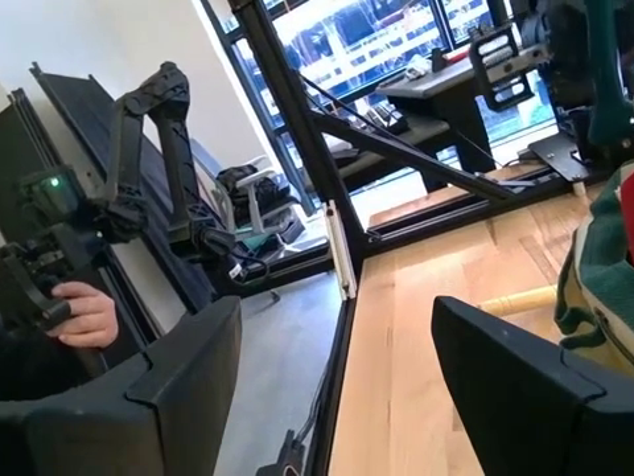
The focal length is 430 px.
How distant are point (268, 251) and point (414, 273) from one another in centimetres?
234.1

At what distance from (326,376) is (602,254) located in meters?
0.299

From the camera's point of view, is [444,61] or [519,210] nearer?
[519,210]

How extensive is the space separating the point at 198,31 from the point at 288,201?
61.03 inches

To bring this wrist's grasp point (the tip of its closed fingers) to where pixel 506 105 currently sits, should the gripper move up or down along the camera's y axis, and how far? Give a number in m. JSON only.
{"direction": "up", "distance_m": 0.123}

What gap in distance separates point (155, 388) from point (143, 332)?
9.045 ft

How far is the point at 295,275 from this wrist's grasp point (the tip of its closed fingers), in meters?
0.606

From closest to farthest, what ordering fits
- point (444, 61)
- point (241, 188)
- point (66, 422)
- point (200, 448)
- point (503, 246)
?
point (66, 422)
point (200, 448)
point (503, 246)
point (444, 61)
point (241, 188)

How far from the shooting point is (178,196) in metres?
0.690

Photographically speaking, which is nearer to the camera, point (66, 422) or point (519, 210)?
point (66, 422)

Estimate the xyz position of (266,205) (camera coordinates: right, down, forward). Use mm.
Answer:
(-313, -198, 2604)

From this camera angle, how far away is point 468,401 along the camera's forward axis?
8.9 cm

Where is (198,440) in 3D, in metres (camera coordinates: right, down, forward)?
(-0.021, 0.036, 0.074)

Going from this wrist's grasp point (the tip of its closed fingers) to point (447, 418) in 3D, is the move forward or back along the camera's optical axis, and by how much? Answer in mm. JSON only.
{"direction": "forward", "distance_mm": 233}

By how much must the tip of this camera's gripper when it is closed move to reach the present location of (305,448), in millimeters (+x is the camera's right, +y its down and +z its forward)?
(-17, 158, 247)

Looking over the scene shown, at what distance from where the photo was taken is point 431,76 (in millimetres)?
1097

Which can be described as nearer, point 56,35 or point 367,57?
point 56,35

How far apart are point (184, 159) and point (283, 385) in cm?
136.0

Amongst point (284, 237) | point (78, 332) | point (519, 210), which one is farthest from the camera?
point (284, 237)

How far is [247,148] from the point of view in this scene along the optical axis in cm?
331.9

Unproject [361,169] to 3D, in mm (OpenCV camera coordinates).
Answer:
(99, -154, 967)

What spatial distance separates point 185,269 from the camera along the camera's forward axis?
2.735 metres

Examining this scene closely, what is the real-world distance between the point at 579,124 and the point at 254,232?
219.7cm

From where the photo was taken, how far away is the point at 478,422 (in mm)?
85

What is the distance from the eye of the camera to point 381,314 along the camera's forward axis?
0.519m

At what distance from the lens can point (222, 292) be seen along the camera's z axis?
743 millimetres

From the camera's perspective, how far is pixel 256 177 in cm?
251.0
